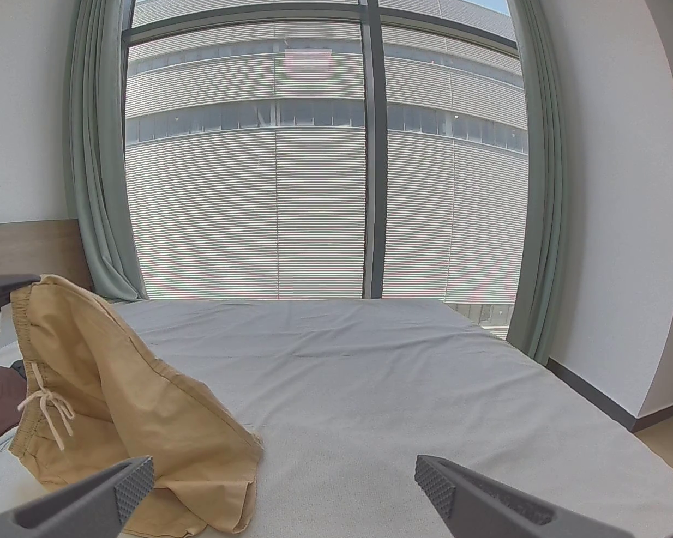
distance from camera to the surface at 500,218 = 158 cm
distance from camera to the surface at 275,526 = 26 cm
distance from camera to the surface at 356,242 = 162 cm
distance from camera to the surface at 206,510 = 23 cm
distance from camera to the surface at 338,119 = 152 cm
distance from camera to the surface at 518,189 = 158 cm
